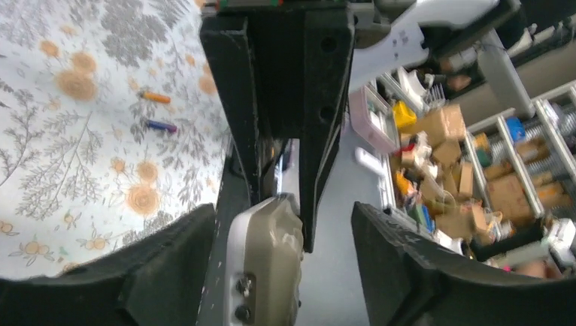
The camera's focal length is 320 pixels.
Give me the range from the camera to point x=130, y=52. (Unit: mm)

507 millimetres

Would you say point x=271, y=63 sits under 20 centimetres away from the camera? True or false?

true

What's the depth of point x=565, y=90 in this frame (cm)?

310.2 centimetres

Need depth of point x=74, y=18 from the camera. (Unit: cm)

46.2 centimetres

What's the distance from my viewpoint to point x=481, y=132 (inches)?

131.1 inches

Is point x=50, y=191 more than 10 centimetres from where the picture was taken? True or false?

true

